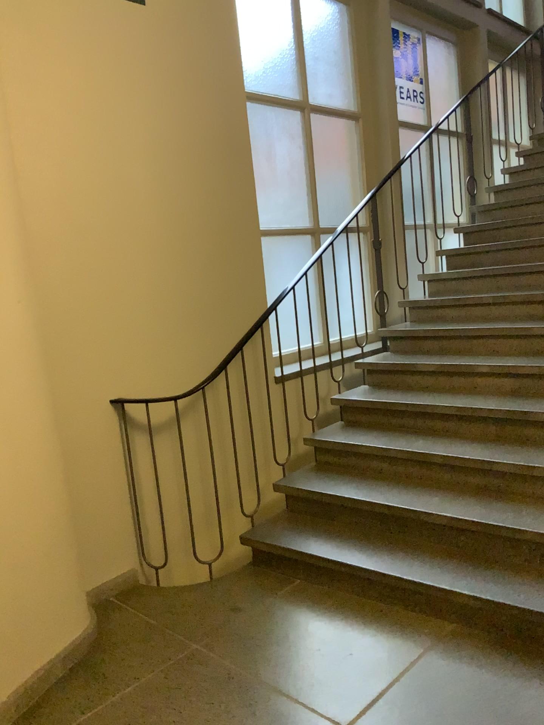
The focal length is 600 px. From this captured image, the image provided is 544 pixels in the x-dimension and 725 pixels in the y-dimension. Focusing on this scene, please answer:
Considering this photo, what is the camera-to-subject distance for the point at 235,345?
120 inches

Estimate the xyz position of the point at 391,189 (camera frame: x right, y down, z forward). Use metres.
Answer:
(0.91, -1.25, 4.58)

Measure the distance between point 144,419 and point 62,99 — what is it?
1508 mm

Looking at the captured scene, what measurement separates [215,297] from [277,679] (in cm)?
194

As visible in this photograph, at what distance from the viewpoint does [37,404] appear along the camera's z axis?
7.44 feet

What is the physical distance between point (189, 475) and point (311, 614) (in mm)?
1018

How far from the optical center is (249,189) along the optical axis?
3502mm

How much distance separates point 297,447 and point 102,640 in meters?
1.65

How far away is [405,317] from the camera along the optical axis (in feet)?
14.0

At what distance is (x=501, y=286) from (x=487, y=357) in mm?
642

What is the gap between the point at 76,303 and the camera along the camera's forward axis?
271 cm

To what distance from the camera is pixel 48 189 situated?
8.55ft

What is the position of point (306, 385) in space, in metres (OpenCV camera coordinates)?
(0.22, 0.19, 3.81)

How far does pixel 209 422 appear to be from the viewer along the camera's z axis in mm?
3260

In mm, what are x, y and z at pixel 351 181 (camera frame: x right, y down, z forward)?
(627, -1349, 4695)

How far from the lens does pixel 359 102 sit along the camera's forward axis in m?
4.61

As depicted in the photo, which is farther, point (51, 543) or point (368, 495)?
point (368, 495)

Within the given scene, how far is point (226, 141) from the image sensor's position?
3.39m

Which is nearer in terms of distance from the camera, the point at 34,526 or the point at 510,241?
the point at 34,526

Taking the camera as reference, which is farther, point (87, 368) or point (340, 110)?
point (340, 110)

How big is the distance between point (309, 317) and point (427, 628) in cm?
218

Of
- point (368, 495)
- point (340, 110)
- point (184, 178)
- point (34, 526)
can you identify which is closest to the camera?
point (34, 526)

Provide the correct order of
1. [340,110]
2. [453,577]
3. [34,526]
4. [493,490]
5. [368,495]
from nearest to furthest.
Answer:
1. [34,526]
2. [453,577]
3. [493,490]
4. [368,495]
5. [340,110]
